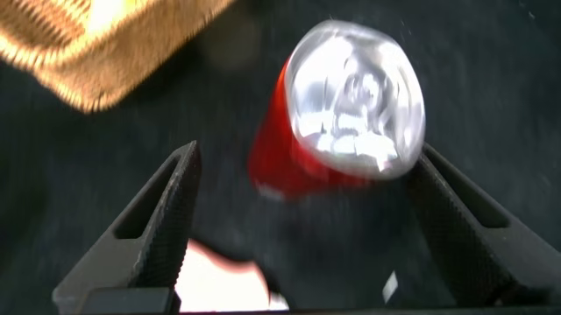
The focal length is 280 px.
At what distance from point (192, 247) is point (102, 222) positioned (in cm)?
6.8

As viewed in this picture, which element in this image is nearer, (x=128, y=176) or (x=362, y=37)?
(x=362, y=37)

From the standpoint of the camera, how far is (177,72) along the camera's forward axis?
9.46 inches

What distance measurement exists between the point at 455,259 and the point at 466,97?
0.271 metres

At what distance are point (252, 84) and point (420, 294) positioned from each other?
23.3cm

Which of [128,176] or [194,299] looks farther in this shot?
[128,176]

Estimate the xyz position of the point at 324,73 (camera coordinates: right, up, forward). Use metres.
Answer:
(0.017, 0.028, 0.097)

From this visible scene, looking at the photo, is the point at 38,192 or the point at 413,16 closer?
the point at 38,192

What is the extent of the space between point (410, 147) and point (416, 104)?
0.015 m

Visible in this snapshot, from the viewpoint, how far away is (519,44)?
0.324 m

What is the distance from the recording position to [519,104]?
12.01 inches

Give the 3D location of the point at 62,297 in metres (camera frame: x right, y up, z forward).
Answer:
(-0.048, -0.032, 0.063)

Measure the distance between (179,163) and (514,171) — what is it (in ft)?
1.093

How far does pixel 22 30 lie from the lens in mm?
215

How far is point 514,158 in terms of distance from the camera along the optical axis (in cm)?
28.9

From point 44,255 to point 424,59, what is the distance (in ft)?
1.220

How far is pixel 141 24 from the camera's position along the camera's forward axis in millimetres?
187

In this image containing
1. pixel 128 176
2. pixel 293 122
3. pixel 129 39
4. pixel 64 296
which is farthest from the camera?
pixel 128 176

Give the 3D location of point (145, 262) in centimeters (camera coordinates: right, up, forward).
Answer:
(-3.3, -2.7, 7.2)

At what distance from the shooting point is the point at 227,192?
8.93 inches

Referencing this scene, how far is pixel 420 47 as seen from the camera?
296mm

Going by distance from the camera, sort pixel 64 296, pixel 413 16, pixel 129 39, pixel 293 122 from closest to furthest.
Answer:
pixel 64 296 → pixel 293 122 → pixel 129 39 → pixel 413 16

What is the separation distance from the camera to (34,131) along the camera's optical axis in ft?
0.684
